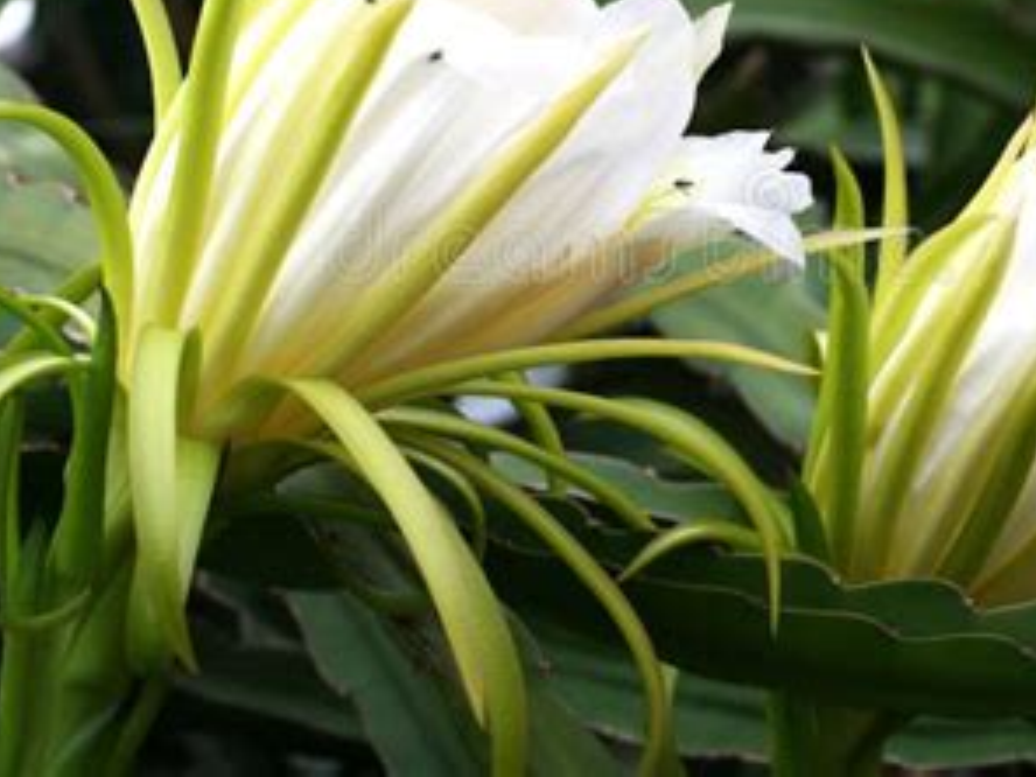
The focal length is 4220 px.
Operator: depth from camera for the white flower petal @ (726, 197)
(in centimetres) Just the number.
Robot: 89.2
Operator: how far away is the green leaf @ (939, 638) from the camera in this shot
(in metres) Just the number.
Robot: 0.905
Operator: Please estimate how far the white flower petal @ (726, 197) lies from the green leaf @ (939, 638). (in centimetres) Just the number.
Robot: 10.6
